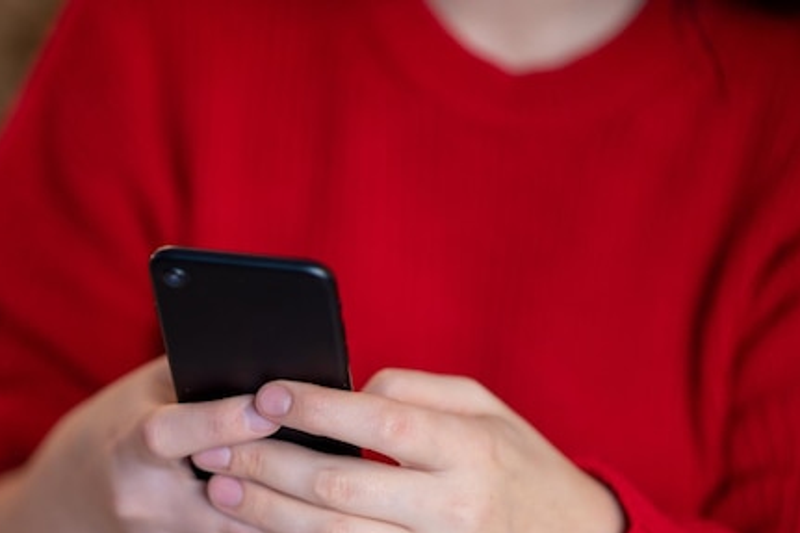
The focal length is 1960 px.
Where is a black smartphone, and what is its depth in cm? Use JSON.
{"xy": [249, 325], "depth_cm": 72.5}
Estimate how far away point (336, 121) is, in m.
0.90
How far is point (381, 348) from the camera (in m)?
0.89
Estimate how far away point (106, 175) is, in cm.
91.5
